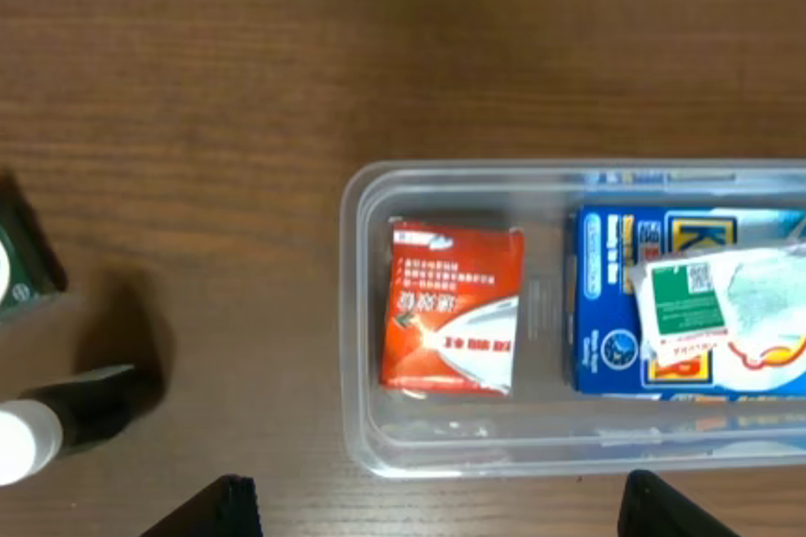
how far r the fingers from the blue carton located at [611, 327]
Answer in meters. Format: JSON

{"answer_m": 0.253}

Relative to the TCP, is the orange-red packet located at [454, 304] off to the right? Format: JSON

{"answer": true}

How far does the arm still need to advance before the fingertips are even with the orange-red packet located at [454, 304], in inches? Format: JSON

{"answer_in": 8.1}

